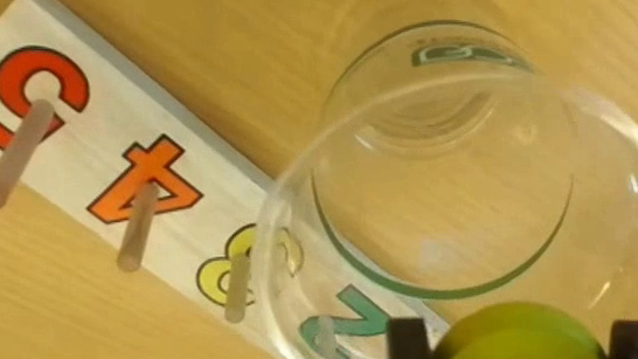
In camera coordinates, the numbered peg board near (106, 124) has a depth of 10.9 inches.
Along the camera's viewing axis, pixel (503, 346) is 6.5 inches out.
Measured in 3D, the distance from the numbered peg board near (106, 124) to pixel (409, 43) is 3.9 inches.
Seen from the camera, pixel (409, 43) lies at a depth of 10.1 inches.
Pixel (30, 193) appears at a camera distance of 12.0 inches.
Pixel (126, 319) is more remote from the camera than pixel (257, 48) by 2.3 inches.
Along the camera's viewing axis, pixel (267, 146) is 11.6 inches out.
